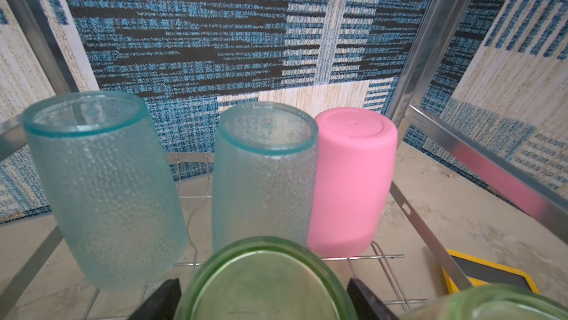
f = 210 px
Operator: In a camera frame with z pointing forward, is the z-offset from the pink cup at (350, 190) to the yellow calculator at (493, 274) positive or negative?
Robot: Positive.
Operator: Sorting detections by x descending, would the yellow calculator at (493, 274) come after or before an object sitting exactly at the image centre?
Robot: Before.
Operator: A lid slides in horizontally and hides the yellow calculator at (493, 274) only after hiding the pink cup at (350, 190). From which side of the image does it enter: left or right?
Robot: Left.
